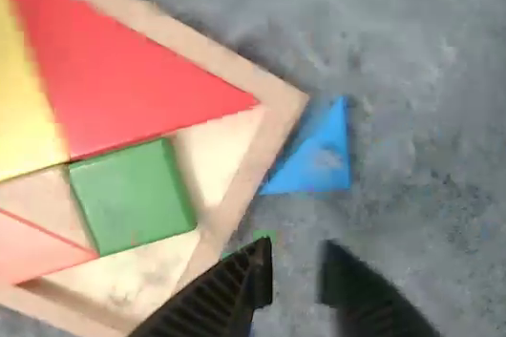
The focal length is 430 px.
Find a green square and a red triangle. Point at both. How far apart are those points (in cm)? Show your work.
Green square: at (136, 195), depth ≈ 15.4 cm
Red triangle: at (108, 78), depth ≈ 14.7 cm
Gap in the image plane ≈ 4.0 cm
Depth gap = 15.4 - 14.7 = 0.7 cm
Total distance = sqrt(gap in the image plane^2 + depth gap^2) = sqrt(4.0^2 + 0.7^2) = 4.1 cm
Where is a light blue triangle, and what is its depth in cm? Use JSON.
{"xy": [313, 158], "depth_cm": 16.1}
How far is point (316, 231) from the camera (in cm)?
17.3
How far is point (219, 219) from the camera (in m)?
0.162
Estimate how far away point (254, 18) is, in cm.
15.7
